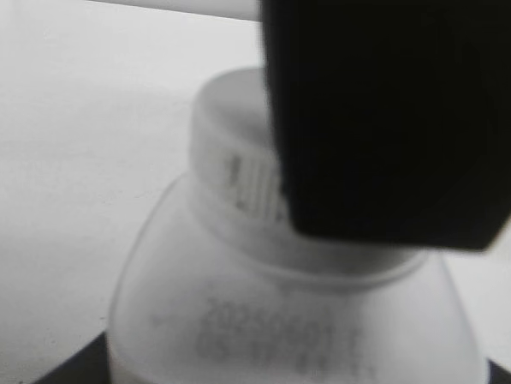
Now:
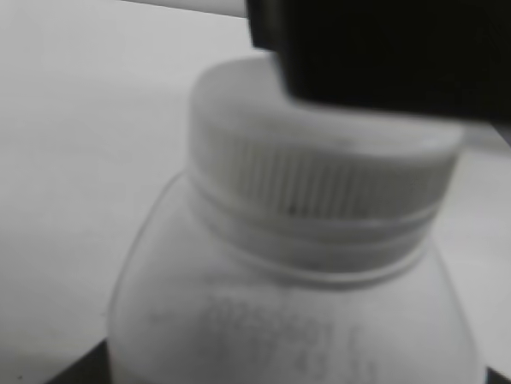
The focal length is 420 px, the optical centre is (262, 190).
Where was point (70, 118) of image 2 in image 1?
[72, 122]
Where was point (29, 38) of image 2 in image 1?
[32, 42]
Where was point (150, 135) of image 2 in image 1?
[152, 137]
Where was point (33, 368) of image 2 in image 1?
[33, 372]
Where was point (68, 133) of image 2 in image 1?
[70, 136]
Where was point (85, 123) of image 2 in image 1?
[87, 127]
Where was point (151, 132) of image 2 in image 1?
[152, 135]
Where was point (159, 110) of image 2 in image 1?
[161, 112]
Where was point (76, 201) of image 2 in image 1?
[78, 204]
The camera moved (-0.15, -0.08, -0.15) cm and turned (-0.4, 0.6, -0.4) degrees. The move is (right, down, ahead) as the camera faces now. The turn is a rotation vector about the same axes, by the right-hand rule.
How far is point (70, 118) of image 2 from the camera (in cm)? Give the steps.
Match in image 1: (72, 122)
Lens distortion: small
Corrected for the turn = (72, 122) rotated by (0.4, -0.6, 0.4) degrees = (67, 117)
Shift in x = 67 - 70 = -3 px, too small to triangulate
Depth by eye: about 30.7 cm
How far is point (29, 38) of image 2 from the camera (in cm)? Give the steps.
Match in image 1: (32, 42)
Lens distortion: small
Corrected for the turn = (32, 42) rotated by (0.4, -0.6, 0.4) degrees = (27, 36)
Shift in x = 27 - 29 = -2 px, too small to triangulate
Depth by eye: about 42.7 cm
